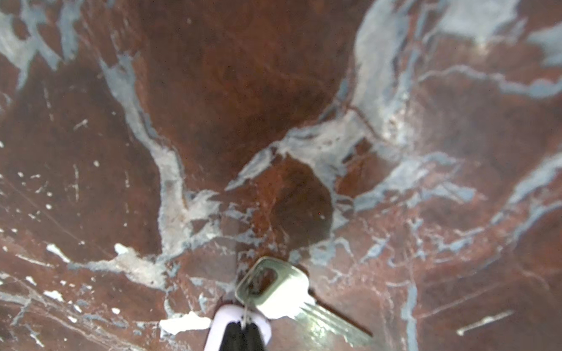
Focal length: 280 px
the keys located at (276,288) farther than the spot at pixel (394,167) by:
2.2 centimeters
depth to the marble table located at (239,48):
6.6 centimeters
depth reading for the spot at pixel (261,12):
6.2 centimeters
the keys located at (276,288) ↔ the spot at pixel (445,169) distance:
6.1 centimeters
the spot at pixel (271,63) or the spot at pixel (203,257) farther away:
The spot at pixel (203,257)
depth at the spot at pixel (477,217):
8.5 centimeters
